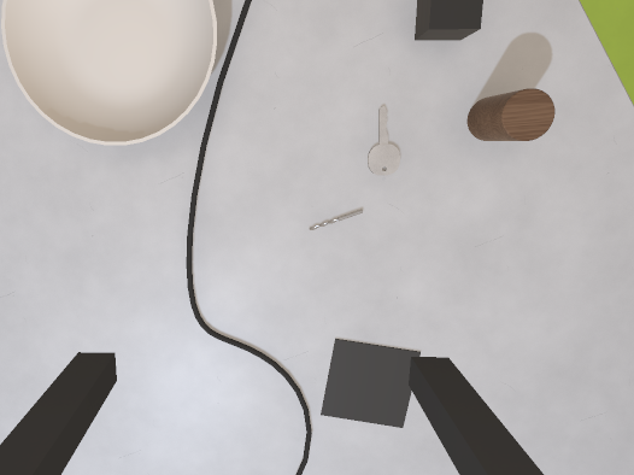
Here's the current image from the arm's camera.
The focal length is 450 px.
Wrist camera up/down from the gripper axis toward the block located at [450, 6] = up
lateral gap from the fingertips to the block located at [450, 6] (millimetres) = right 140
alignment offset from the tool axis to the bowl located at [110, 37] (millimetres) = left 133 and up 152
gripper advance needed to reach the bowl located at [110, 37] (millimetres) = 284
the cylinder located at [512, 116] depth along approach from the jaw tips (millimetres) = 209
fingertips to the tile located at [368, 383] along approach axis (millimetres) = 270
shift to point the fingers at the spot at [526, 409] (millimetres) = right 259 and down 193
